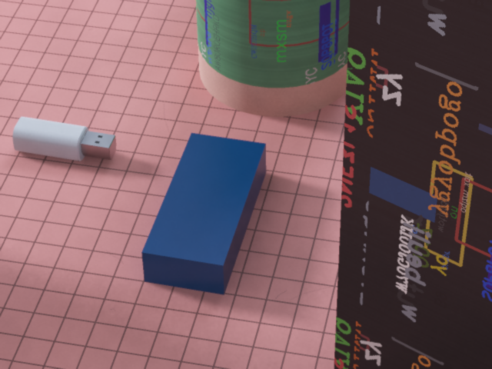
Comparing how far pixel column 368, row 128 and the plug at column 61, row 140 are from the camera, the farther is the plug at column 61, row 140.
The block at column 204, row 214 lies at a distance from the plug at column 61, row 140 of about 74 millimetres.
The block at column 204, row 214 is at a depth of 499 millimetres.
